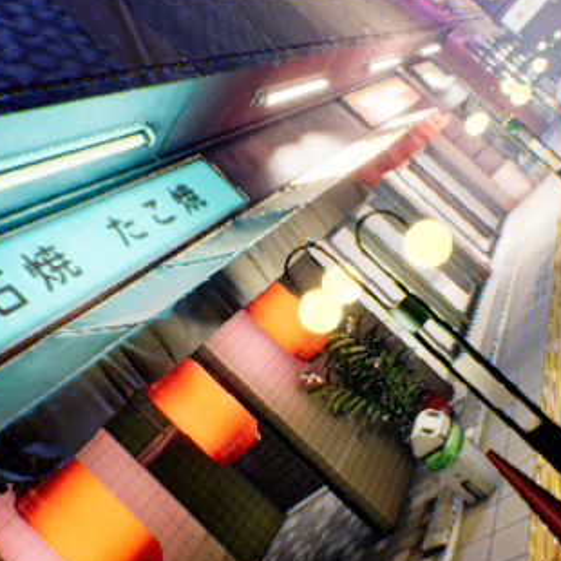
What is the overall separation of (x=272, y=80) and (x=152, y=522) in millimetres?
5163

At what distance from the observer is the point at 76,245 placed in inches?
175

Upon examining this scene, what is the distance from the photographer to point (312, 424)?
583cm

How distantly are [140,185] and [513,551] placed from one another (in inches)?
166

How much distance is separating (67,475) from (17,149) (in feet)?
6.94

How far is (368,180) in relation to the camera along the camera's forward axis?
6.93 m

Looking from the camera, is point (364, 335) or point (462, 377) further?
point (364, 335)

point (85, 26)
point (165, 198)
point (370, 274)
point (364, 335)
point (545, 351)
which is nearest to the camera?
point (85, 26)

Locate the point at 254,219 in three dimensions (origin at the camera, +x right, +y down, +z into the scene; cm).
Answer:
(-28, -59, 575)

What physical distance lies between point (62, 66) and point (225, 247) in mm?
2027

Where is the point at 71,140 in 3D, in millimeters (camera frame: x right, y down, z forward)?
(-1550, -1027, 4217)

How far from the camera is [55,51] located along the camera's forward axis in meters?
4.13

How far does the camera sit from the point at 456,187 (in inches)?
570

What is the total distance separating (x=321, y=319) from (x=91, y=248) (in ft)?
6.53

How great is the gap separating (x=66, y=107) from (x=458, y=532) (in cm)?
429

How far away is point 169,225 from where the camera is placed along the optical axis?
5.29 metres

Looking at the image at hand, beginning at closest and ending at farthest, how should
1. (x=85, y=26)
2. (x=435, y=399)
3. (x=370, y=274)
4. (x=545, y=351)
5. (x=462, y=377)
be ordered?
(x=462, y=377), (x=85, y=26), (x=545, y=351), (x=435, y=399), (x=370, y=274)

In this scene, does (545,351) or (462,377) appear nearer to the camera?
(462,377)

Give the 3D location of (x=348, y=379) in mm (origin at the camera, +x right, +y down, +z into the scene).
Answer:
(757, 1142, 6658)

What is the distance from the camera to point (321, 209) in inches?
224

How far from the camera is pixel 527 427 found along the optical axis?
12.5 feet

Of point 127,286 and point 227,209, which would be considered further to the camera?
point 227,209

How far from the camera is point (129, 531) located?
3.27m
